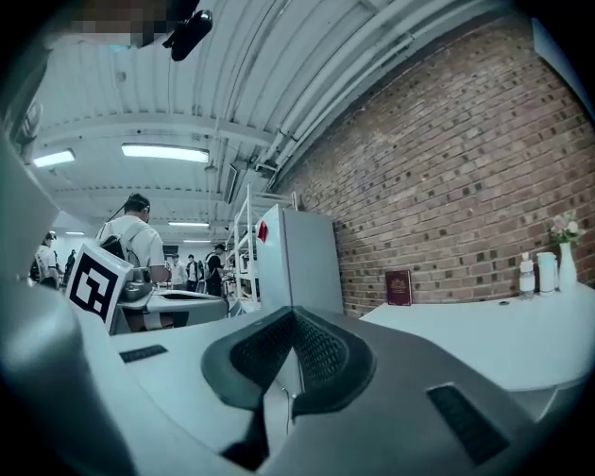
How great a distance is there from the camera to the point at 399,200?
32.68 inches

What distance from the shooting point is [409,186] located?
0.762 metres

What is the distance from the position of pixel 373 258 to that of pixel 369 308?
15.73 inches

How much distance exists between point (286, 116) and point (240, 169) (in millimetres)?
1076

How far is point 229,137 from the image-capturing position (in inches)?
60.35

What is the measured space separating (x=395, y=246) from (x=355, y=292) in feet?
1.663

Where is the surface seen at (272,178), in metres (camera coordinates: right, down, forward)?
(-0.418, -1.006, 2.270)

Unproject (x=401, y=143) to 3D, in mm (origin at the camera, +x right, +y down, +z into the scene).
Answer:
(735, -665, 762)

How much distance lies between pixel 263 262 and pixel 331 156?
125.8cm

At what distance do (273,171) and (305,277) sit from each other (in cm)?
179.4

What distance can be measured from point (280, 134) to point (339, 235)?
130.5cm

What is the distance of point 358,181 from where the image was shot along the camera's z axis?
1.108 m

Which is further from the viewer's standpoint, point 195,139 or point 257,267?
point 195,139

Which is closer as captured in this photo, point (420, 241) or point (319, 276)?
point (420, 241)

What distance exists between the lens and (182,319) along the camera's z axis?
0.118m

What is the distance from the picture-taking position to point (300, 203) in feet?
6.064

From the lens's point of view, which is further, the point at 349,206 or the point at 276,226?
the point at 349,206

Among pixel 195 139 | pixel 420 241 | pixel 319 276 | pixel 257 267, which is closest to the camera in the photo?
pixel 420 241

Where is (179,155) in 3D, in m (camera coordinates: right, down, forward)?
(-1.498, -1.053, 1.358)

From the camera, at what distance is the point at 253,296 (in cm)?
127.9

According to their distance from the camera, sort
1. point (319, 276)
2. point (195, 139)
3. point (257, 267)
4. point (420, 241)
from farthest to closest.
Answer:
point (195, 139) > point (257, 267) > point (319, 276) > point (420, 241)

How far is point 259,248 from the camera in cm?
128.2

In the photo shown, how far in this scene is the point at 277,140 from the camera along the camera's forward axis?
58.99 inches
